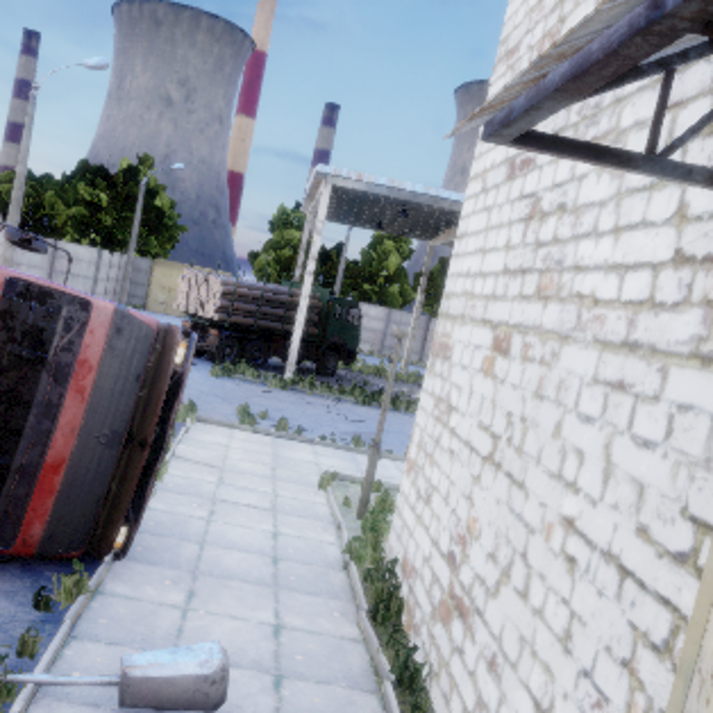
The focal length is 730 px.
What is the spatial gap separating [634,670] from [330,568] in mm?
6265

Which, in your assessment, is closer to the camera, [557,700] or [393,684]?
[557,700]

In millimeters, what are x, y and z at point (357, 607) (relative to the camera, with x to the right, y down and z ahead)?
(-35, 3031, 8796)

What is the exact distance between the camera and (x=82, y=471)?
25.1 ft

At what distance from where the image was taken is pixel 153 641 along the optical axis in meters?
6.86

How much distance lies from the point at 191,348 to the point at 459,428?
328cm

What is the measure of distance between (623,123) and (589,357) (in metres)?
1.76

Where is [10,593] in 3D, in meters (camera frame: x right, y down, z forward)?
(-3.56, 2.43, 7.05)

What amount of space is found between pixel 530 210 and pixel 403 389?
93.5 feet

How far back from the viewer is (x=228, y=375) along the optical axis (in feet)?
86.0

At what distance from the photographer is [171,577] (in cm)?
837

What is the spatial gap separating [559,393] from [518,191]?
9.13 feet

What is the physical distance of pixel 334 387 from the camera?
97.9ft

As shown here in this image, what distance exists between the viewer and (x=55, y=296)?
8633mm

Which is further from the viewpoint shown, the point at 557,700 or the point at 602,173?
the point at 602,173

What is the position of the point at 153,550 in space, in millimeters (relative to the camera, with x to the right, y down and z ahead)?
(-2632, 2484, 9028)

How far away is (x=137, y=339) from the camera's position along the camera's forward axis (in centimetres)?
794

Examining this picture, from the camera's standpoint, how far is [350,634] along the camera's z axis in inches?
318

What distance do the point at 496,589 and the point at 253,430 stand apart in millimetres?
12093

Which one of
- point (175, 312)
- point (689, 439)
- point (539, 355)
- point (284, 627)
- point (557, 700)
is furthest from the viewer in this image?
point (175, 312)

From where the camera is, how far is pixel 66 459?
24.6 ft

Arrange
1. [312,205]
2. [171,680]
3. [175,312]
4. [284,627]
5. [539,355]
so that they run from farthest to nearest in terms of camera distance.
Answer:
[175,312], [312,205], [284,627], [539,355], [171,680]
